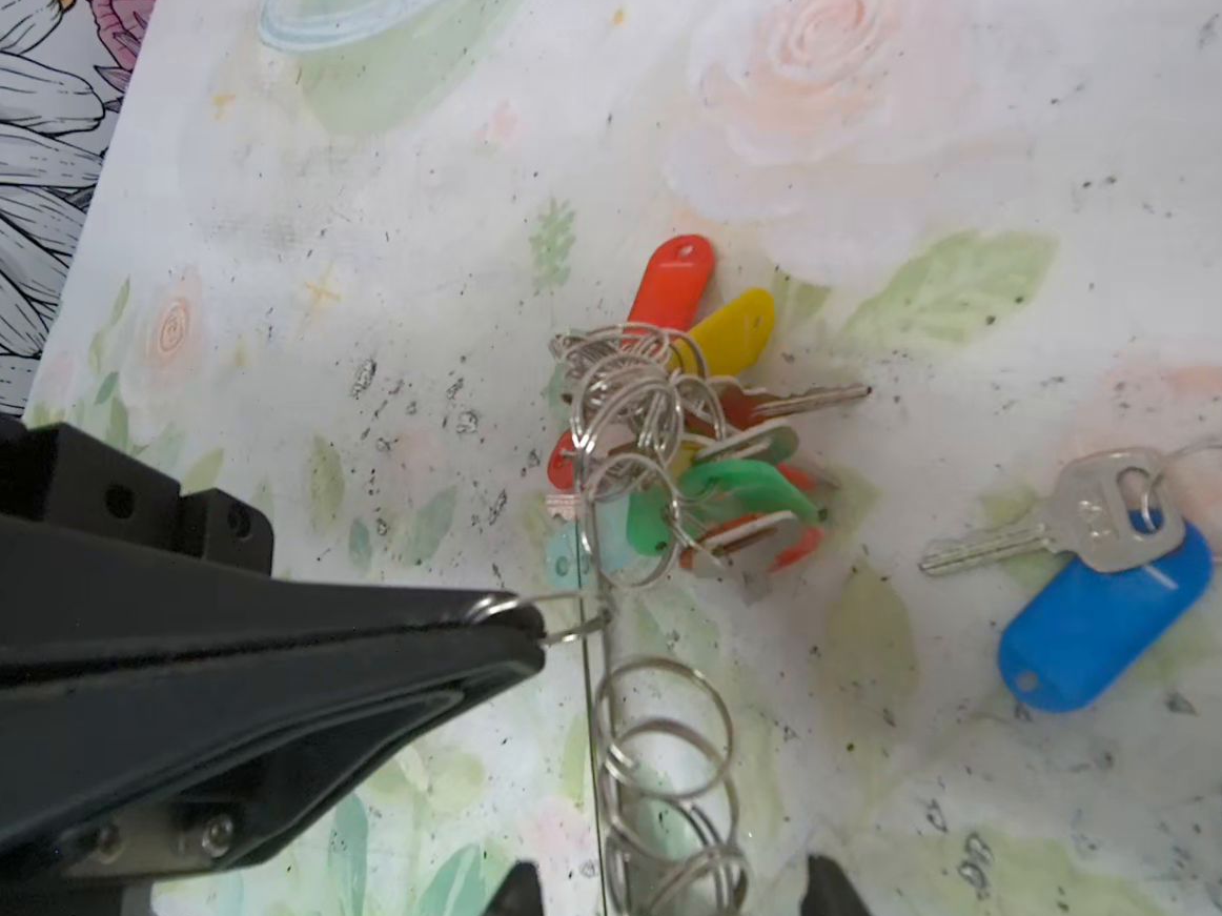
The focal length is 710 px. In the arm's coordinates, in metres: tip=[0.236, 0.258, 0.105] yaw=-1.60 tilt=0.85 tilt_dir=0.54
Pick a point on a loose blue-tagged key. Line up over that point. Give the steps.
Loose blue-tagged key: at (1101, 528)
Where the gripper would land: (865, 787)
Error right in the picture ≈ 0.056 m
Error up in the picture ≈ 0.055 m
Picture right, in the arm's axes = (cos(yaw), sin(yaw)) = (cos(-1.60), sin(-1.60)) = (-0.029, -1.000)
Picture up, in the arm's axes = (-sin(yaw), cos(yaw)) = (1.000, -0.029)
Move = error right · picture right + error up · picture up = 0.056 · (-0.029, -1.000) + 0.055 · (1.000, -0.029) = (0.053, -0.058) m
New position = tip + move = (0.236, 0.258) + (0.053, -0.058) = (0.289, 0.200) m
Distance to move = √(0.053² + (-0.058)²) = 0.079 m
Lined up already (within 0.02 m)? 0.079 ≥ 0.02, so no
